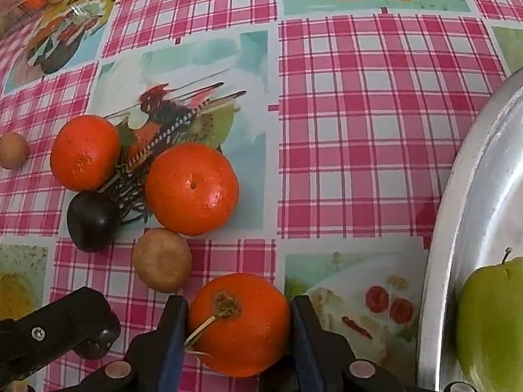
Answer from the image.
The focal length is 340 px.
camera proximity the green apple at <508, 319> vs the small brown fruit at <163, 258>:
green apple
